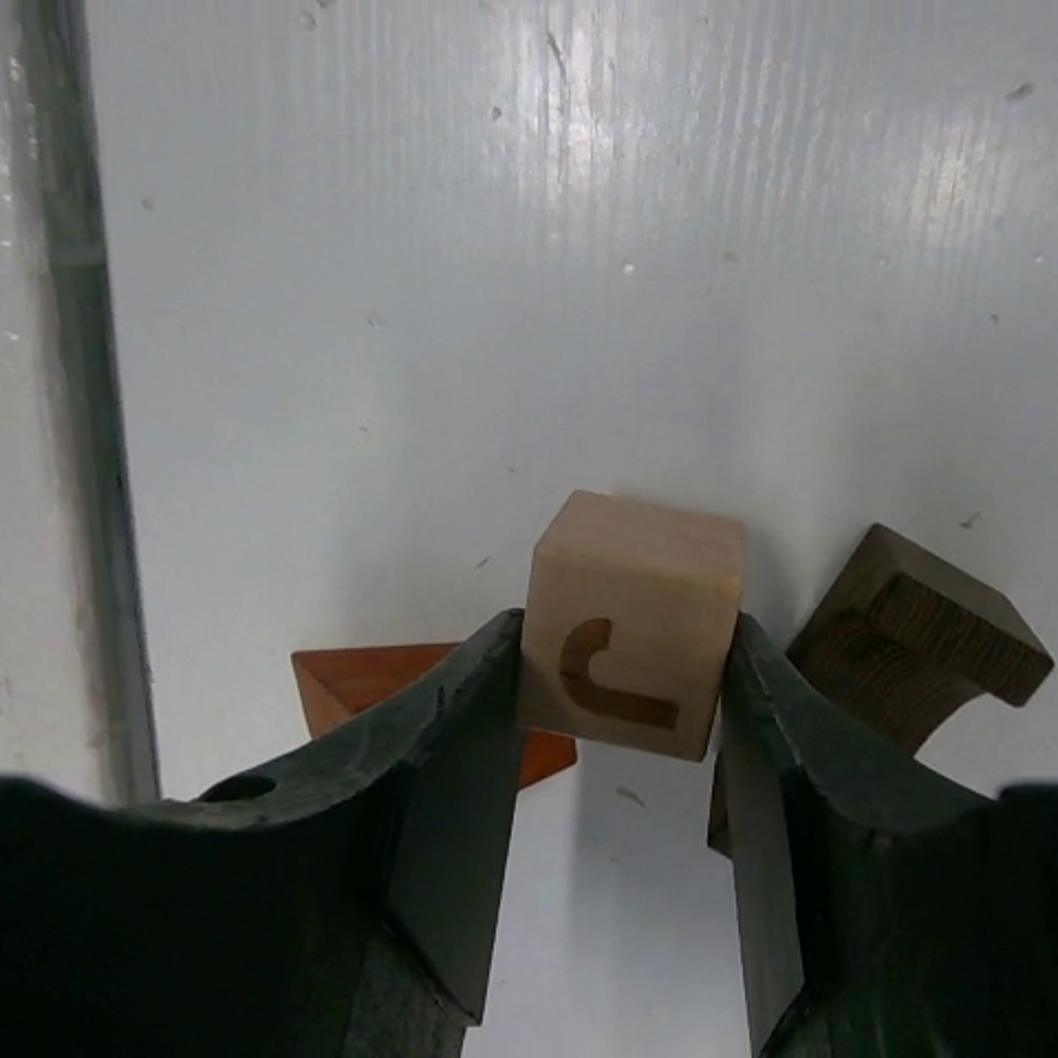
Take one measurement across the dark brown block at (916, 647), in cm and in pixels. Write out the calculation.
True size ≈ 3.2 cm
Edges: (830, 588), (983, 693)
Apparent size = sqrt((983 - 830)^2 + (693 - 588)^2) = 186 px
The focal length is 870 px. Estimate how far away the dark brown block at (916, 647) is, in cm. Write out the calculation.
Depth = focal length * true size / apparent size = 870 * 3.2 / 186 = 15.0 cm
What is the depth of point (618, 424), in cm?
16.1
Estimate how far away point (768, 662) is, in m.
0.116
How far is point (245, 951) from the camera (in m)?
0.054
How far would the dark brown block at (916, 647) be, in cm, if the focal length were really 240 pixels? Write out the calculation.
Depth = focal length * true size / apparent size = 240 * 3.2 / 186 = 4.1 cm
